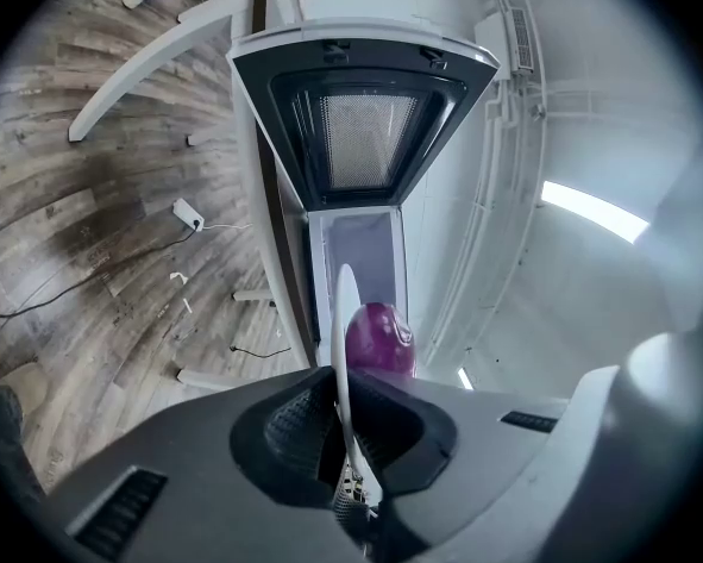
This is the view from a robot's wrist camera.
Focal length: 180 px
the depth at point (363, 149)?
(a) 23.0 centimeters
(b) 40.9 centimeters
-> (a) 23.0 centimeters
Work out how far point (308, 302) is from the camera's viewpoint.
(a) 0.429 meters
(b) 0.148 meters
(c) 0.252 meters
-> (a) 0.429 meters
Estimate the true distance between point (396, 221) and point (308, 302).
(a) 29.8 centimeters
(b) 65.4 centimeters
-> (a) 29.8 centimeters
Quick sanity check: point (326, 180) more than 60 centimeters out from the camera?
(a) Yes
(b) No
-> (b) No
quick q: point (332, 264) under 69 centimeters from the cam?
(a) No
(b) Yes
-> (b) Yes
